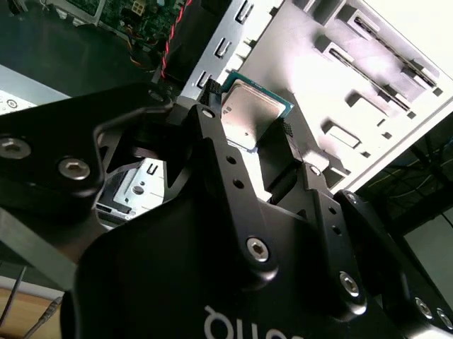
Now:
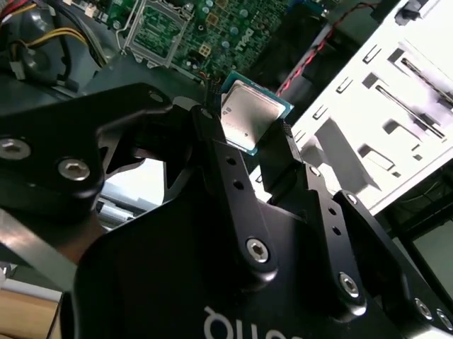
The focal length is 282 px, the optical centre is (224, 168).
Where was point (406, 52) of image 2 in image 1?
[359, 10]
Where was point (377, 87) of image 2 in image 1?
[331, 50]
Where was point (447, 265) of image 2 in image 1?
[437, 260]
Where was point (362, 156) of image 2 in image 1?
[325, 132]
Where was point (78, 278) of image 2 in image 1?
on the gripper
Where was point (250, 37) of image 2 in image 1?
out of view
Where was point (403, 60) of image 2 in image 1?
[357, 19]
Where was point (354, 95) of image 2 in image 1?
[310, 63]
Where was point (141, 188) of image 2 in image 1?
hidden
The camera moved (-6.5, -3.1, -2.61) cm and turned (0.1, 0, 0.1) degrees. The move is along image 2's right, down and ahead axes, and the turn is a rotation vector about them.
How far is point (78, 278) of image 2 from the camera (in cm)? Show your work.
Match in image 1: it moves with the camera, so can't triangulate
Estimated depth ≈ 5.5 cm
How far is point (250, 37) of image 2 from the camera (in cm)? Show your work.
Match in image 1: out of view, so can't triangulate
Estimated depth ≈ 30.3 cm
